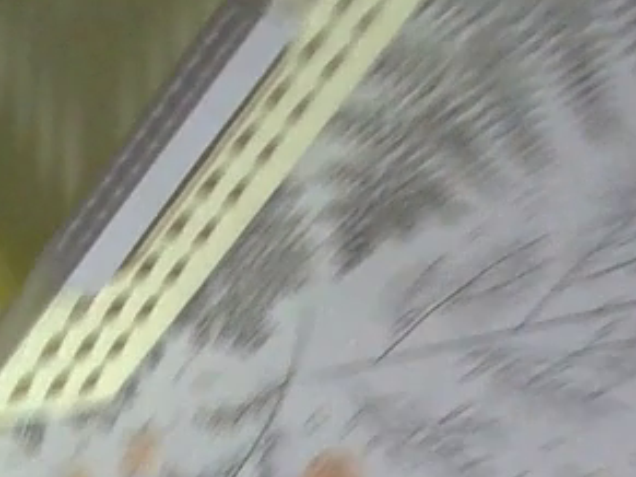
<question>How far back from the lens is the surface at [254, 128]?
1. 22 centimeters
2. 6 centimeters
3. 44 centimeters
4. 11 centimeters</question>
<answer>1. 22 centimeters</answer>
<question>Compute the depth of the surface at [339, 33] in camera coordinates.
1. 13 centimeters
2. 22 centimeters
3. 39 centimeters</question>
<answer>2. 22 centimeters</answer>
<question>Work out how far the surface at [613, 399] is from the camera's viewpoint.
1. 11 centimeters
2. 22 centimeters</question>
<answer>2. 22 centimeters</answer>
<question>What's the distance between the surface at [261, 362] and the surface at [339, 33]?
1. 42 centimeters
2. 87 centimeters
3. 10 centimeters
4. 20 centimeters</question>
<answer>3. 10 centimeters</answer>
<question>How far does the surface at [261, 362] lie from the point of view of this shot?
1. 26 centimeters
2. 12 centimeters</question>
<answer>1. 26 centimeters</answer>
